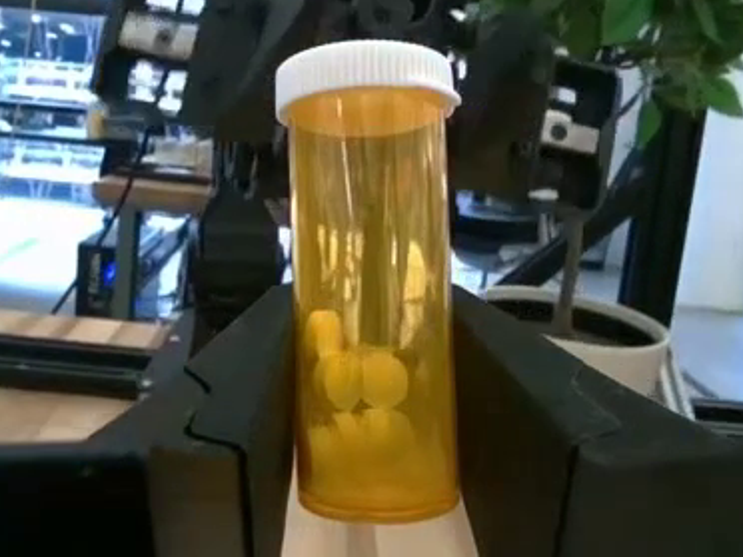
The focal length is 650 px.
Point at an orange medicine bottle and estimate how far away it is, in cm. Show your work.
Location: (370, 298)
Edge pixels: (293, 300), (450, 297)
Apparent size = sqrt((450 - 293)^2 + (300 - 297)^2) = 157 px
Physical size ≈ 2.1 cm
Distance = focal length * physical size / apparent size = 650 * 2.1 / 157 = 8.7 cm
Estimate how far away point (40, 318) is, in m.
0.713
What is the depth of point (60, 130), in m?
4.321
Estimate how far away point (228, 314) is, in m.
0.559
